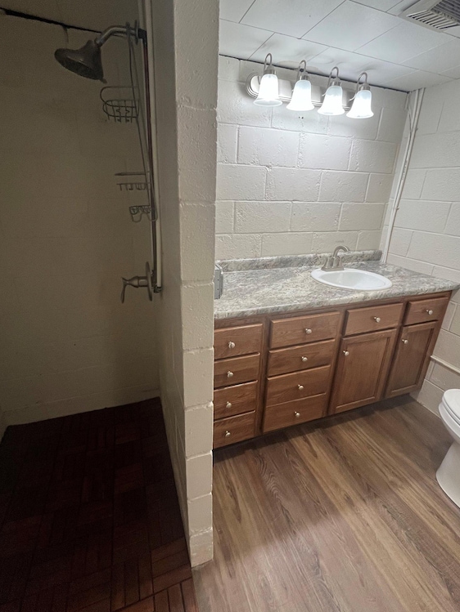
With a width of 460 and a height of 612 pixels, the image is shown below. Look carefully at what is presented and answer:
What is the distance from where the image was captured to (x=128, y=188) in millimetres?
1467

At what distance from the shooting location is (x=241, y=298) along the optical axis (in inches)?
55.0

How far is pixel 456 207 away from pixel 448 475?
1.49 meters

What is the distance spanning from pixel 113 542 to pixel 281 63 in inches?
96.3

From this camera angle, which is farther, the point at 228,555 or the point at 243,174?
the point at 243,174

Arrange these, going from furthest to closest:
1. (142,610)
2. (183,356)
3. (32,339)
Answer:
1. (32,339)
2. (142,610)
3. (183,356)

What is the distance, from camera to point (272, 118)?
1577 mm

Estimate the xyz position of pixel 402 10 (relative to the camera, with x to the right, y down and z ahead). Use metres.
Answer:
(0.66, -1.13, 1.01)

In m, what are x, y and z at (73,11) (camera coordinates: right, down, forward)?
(-0.63, -1.20, 1.08)

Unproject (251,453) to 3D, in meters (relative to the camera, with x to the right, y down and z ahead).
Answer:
(0.12, 0.82, 1.64)

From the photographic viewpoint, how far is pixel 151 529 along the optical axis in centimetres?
129

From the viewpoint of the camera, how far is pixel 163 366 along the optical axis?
155 cm

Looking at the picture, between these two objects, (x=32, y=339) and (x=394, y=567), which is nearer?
(x=394, y=567)

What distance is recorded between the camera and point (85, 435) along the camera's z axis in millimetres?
1715

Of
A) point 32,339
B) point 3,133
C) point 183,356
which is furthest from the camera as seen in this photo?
point 32,339

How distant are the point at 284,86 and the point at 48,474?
7.86 feet

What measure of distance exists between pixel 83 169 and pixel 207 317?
1.15 metres

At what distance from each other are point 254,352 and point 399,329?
3.18 feet

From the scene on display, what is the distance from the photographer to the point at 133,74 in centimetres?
124

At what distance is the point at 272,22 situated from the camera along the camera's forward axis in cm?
112

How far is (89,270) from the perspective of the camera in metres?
1.58

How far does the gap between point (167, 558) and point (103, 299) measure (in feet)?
4.11

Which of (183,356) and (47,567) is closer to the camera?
(183,356)
